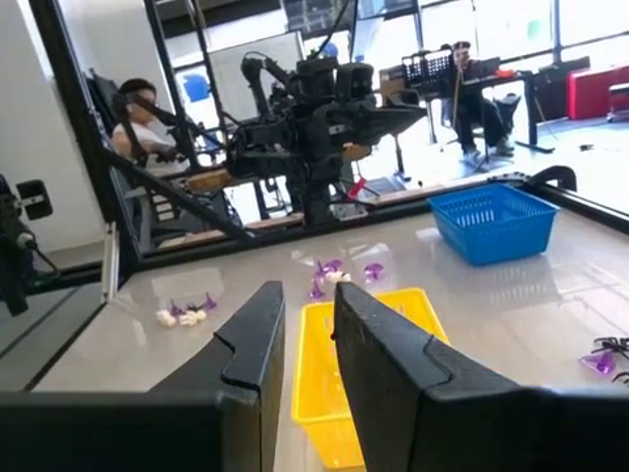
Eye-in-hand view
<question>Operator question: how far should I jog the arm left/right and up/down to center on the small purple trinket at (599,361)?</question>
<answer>The offset is 22.8 centimetres right and 14.3 centimetres down.</answer>
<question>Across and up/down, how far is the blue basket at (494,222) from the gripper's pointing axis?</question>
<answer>The alignment correction needed for the blue basket at (494,222) in the gripper frame is 23.5 centimetres right and 10.1 centimetres down.</answer>
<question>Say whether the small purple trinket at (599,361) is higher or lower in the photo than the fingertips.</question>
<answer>In the photo, the small purple trinket at (599,361) appears lower than the fingertips.</answer>
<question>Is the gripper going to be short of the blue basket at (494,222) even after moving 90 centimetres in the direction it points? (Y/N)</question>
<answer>N.</answer>
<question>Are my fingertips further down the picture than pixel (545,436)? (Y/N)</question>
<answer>N.</answer>
